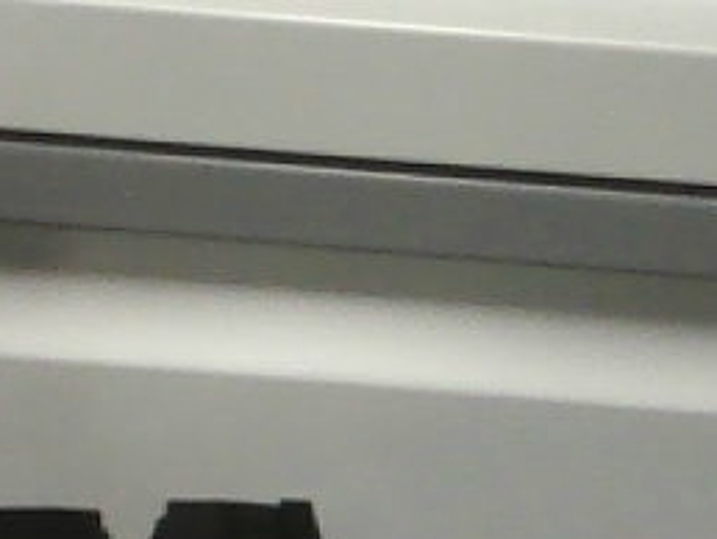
range to the point at (x=371, y=423) (centimetres)	24.9
range to the point at (x=173, y=373) (centimetres)	23.8
range to the point at (x=643, y=318) (centimetres)	23.9
range to the point at (x=498, y=262) (centimetres)	23.0
range to the point at (x=301, y=373) (centimetres)	24.2
range to the point at (x=596, y=295) (centimetres)	23.6
depth of the point at (x=265, y=487) (centimetres)	23.8
the point at (x=498, y=262) distance from the point at (x=643, y=318) (centimetres)	2.7
